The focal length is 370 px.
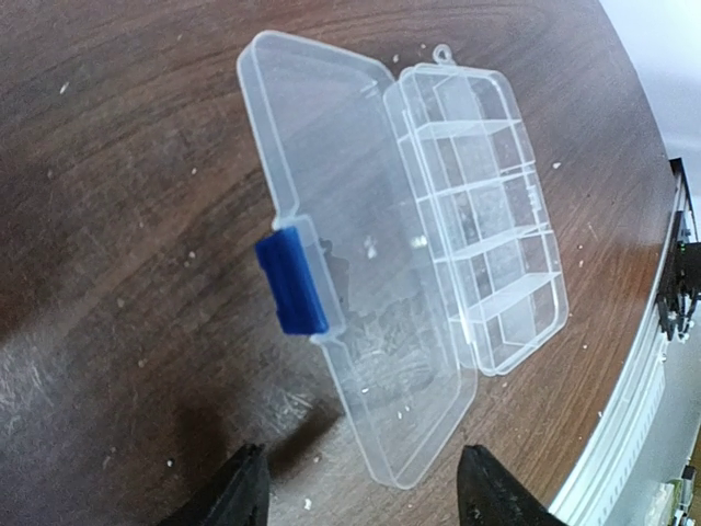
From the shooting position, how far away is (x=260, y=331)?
110 mm

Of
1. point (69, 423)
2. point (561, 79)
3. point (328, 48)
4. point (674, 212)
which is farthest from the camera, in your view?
point (674, 212)

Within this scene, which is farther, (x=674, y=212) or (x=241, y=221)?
(x=674, y=212)

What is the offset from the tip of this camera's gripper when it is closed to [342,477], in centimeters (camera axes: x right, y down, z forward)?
(-0.8, 2.1, 2.8)

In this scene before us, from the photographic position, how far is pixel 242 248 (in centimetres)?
10.9

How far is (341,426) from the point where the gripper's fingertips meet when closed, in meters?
0.03

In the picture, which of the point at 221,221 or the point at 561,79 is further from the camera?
the point at 561,79

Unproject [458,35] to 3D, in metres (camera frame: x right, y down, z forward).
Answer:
(0.053, -0.128, 0.165)

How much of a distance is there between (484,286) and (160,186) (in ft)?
0.42

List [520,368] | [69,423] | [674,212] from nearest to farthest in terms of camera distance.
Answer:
[69,423] → [520,368] → [674,212]

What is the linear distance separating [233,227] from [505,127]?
0.13 meters

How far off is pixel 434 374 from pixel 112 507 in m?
0.13

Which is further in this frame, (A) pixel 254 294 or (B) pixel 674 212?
(B) pixel 674 212

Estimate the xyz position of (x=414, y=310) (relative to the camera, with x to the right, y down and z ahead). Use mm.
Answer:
(21, 14, 139)

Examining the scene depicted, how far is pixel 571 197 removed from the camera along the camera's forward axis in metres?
0.21

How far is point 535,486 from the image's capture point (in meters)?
0.18

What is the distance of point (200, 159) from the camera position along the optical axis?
0.337 ft

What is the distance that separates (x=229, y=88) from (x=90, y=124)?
4.7 cm

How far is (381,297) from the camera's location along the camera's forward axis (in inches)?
5.19

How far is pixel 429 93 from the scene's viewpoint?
130 mm

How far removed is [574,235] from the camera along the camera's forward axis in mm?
206

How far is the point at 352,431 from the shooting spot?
12.4cm

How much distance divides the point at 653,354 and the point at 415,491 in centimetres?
31.9

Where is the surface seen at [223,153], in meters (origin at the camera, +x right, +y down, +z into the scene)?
(-0.043, -0.038, 0.106)

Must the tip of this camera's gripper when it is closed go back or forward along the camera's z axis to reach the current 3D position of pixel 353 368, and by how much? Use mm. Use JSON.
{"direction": "forward", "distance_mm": 32}

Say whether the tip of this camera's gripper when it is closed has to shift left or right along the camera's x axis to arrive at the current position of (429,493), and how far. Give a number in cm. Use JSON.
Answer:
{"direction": "right", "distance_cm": 2.9}

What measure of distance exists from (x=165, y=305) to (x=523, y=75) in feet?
0.75
